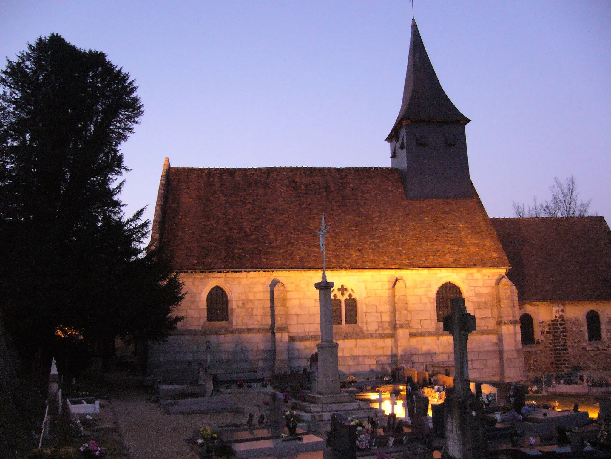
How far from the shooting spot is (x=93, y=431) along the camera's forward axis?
12.8 m

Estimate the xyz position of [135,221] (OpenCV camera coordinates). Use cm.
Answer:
(-611, -29, 2077)

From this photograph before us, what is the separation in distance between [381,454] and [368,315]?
42.9 feet

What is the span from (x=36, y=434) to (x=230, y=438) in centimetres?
382

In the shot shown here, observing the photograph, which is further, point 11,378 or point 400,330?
point 400,330

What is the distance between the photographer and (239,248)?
23266 mm

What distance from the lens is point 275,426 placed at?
12367mm

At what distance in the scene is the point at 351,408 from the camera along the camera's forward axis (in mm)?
14336

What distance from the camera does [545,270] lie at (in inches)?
1030

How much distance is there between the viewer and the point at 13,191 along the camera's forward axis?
64.4 feet

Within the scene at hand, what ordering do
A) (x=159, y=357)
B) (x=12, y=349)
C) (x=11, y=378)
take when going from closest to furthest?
(x=11, y=378) → (x=12, y=349) → (x=159, y=357)

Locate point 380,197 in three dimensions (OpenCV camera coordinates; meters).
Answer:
(3.45, -1.46, 26.61)

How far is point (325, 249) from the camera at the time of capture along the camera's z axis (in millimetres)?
23547

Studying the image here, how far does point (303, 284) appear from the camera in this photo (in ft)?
75.9

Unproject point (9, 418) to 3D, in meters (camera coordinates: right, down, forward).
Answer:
(-5.76, 3.67, 11.27)

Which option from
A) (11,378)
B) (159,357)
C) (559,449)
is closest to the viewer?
(559,449)

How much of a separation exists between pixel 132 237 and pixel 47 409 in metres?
8.77

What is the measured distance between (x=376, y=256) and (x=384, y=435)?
1230 cm

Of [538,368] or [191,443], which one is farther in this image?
[538,368]

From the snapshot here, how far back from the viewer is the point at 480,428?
9.62m

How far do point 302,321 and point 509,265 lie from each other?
900 cm

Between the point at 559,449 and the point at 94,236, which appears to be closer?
the point at 559,449

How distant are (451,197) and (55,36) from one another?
1786 cm
